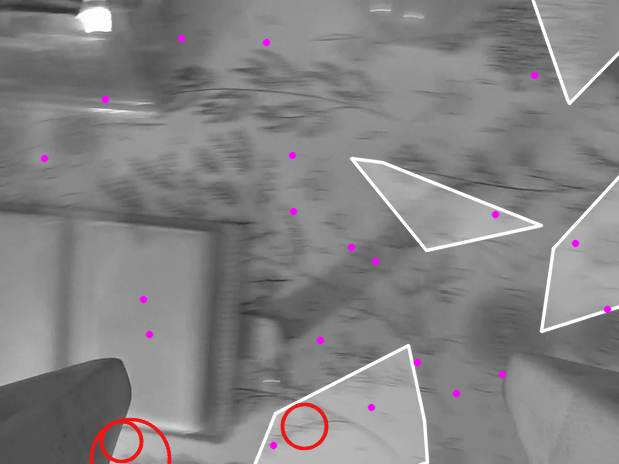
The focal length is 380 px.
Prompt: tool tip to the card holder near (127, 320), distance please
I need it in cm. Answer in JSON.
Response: {"answer_cm": 12.6}

